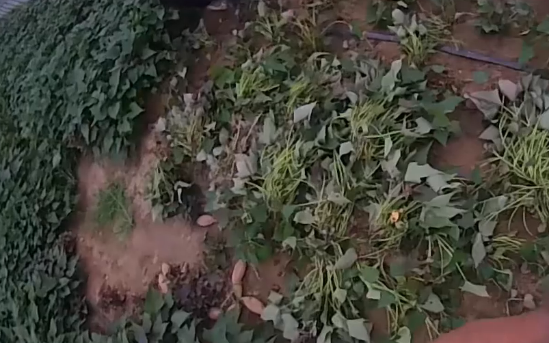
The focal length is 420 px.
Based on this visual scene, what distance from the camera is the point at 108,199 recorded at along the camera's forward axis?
2.107 m

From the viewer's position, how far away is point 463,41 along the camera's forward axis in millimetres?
1305

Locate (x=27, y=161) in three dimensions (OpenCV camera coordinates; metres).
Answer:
(-1.767, -0.115, 2.590)

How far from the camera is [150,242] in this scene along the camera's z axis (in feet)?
6.267

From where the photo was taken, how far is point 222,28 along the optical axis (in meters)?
2.072

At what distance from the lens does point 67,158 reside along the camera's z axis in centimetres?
242.3

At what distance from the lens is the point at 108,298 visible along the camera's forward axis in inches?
68.39

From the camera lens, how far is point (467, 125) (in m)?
1.199

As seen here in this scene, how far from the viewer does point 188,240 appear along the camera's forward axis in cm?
176.1

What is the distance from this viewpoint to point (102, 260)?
1.977 meters
